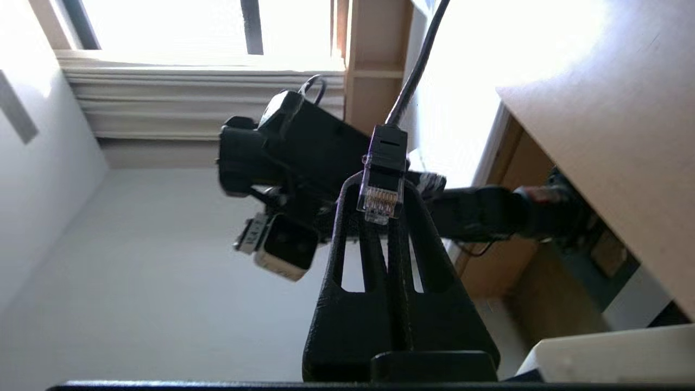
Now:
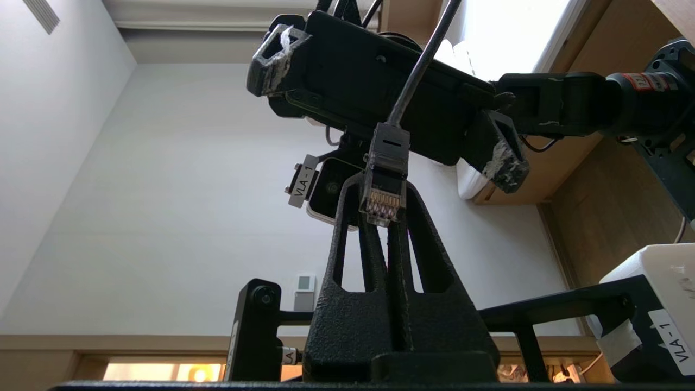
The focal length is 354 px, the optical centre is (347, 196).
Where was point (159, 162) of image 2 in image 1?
[120, 266]
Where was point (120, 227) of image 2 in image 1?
[65, 339]
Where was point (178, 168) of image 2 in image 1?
[140, 271]
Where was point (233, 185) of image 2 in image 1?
[196, 288]
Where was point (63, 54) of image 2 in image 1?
[36, 161]
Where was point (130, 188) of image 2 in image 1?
[84, 294]
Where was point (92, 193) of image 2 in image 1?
[40, 302]
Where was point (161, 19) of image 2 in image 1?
[140, 130]
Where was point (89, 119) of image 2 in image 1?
[52, 223]
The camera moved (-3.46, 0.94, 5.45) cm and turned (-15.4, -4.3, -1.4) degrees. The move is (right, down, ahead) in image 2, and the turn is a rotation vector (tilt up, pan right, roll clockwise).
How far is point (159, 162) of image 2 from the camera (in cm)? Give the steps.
Match in image 1: (120, 266)
Lens distortion: small
With the camera's turn undone = (120, 266) rotated by (15.4, 4.3, 1.4) degrees = (158, 164)
Parallax in y = 164 - 162 = 2 px, too small to triangulate
Estimated depth ~ 200.0 cm
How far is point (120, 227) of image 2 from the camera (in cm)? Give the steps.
Match in image 1: (65, 339)
Lens distortion: small
With the camera's turn undone = (65, 339) rotated by (15.4, 4.3, 1.4) degrees = (120, 227)
Parallax in x = 120 - 120 = 0 px, too small to triangulate
Estimated depth ~ 176.4 cm
